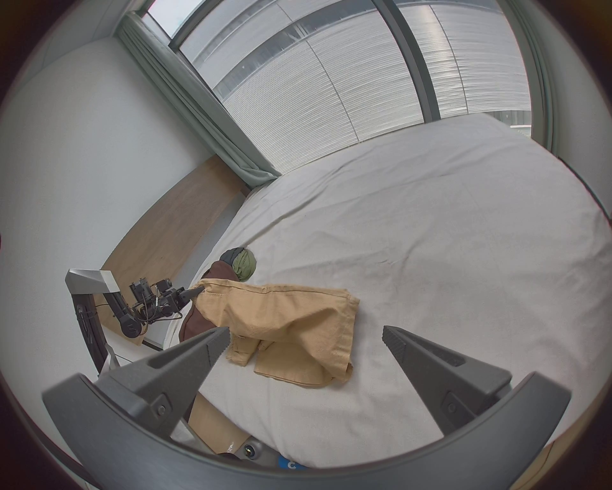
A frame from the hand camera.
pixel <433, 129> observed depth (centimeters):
65
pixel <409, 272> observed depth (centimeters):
32
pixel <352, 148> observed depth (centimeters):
98
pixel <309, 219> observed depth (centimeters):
66
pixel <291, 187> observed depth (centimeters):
102
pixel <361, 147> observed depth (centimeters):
92
